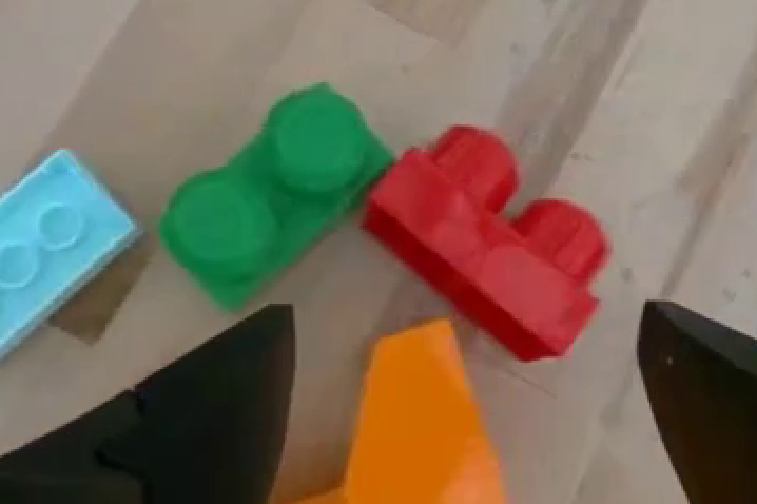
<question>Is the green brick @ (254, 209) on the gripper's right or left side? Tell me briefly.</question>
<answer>It's left for the green brick @ (254, 209).</answer>
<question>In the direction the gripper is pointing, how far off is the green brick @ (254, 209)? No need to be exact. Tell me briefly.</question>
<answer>6 cm along the approach axis.</answer>
